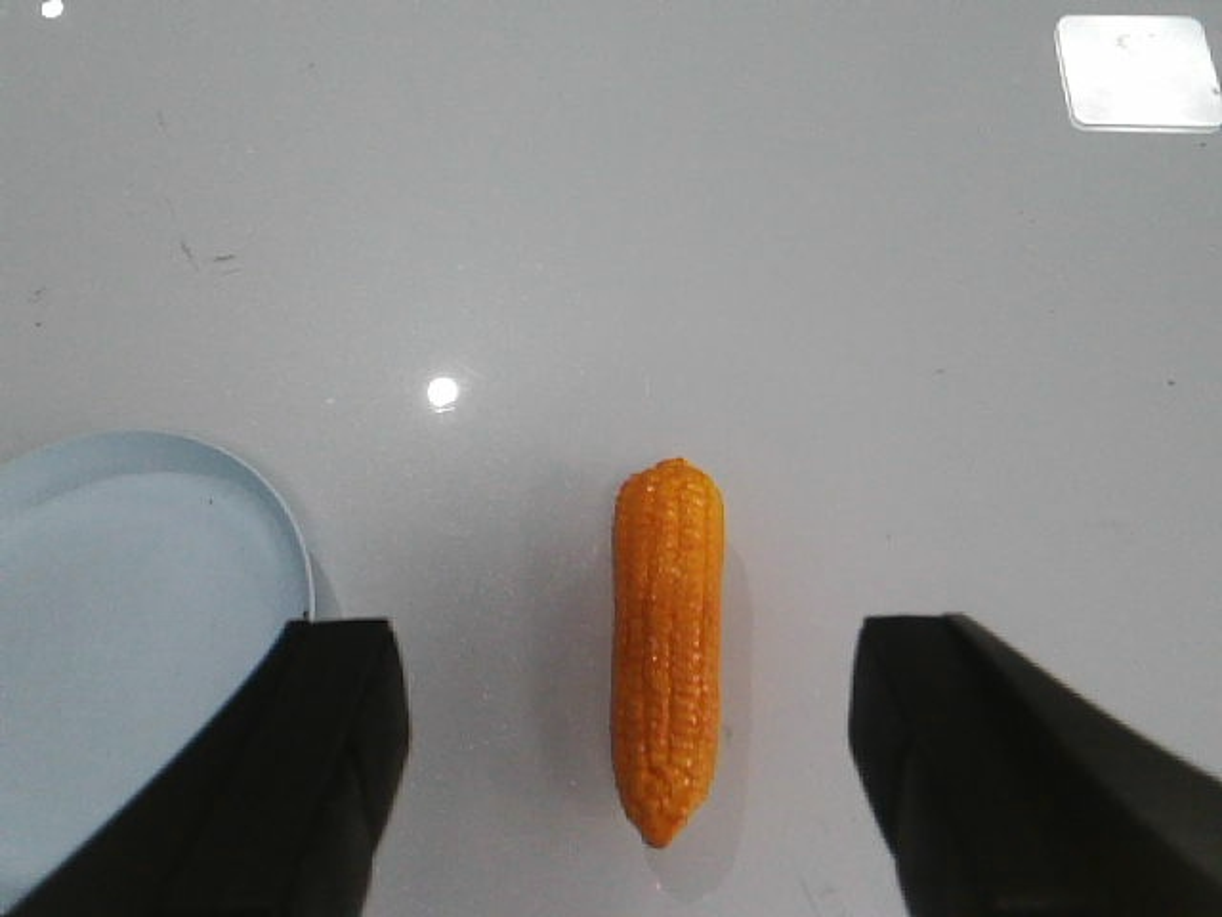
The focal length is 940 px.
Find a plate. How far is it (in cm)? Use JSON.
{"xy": [115, 612], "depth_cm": 39.2}
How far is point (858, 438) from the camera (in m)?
0.41
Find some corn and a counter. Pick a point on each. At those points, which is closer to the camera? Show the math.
Corn: pixel (667, 644), depth: about 33.2 cm
Counter: pixel (764, 249), depth: about 45.8 cm
Depths: 33.2 < 45.8
Closer: corn
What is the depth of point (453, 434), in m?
0.42
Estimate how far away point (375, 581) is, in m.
0.39
